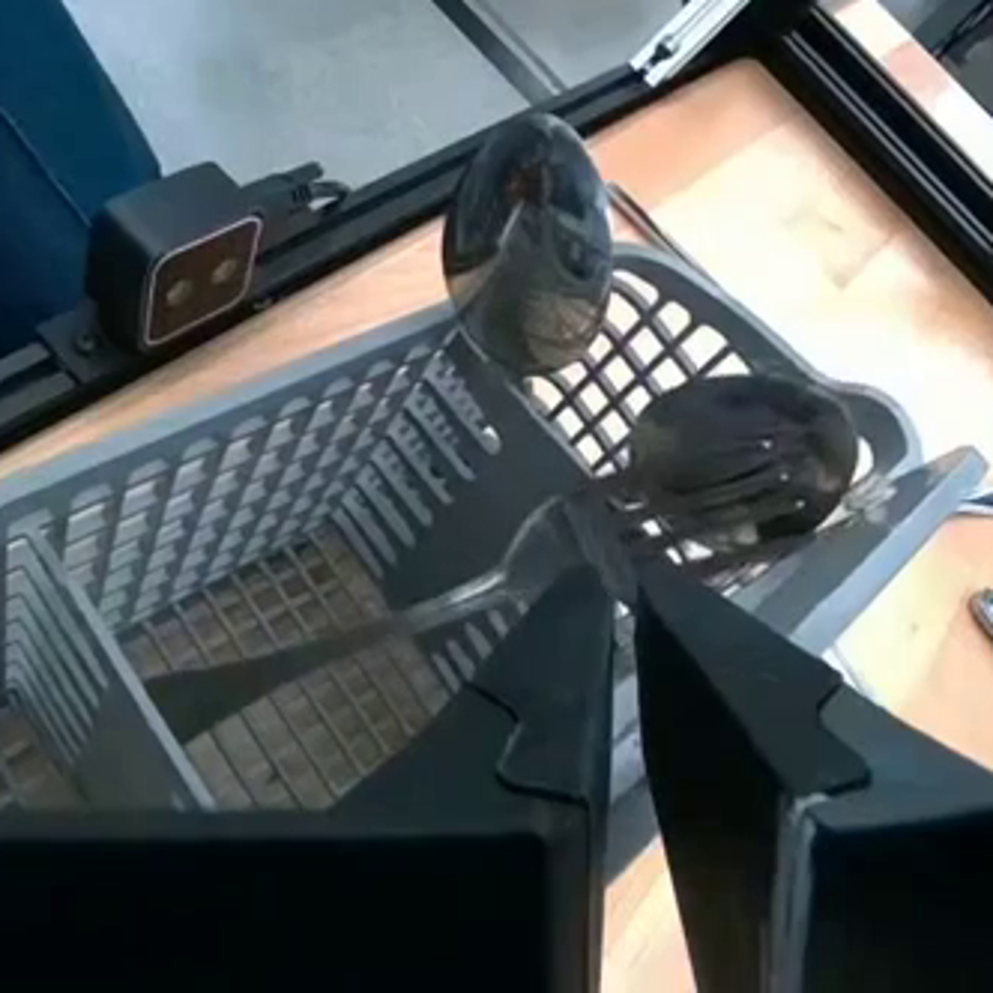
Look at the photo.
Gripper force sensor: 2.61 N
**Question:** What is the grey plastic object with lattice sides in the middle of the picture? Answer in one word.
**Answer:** Basket

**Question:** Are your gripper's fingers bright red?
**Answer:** No, they are black.

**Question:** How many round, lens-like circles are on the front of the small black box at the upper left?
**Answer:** There are two round circles on its front.

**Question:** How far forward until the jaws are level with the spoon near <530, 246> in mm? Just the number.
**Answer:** 102

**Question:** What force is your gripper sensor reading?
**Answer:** 2.61 N

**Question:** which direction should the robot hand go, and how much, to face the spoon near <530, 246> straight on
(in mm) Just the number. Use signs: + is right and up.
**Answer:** (-10, +26)

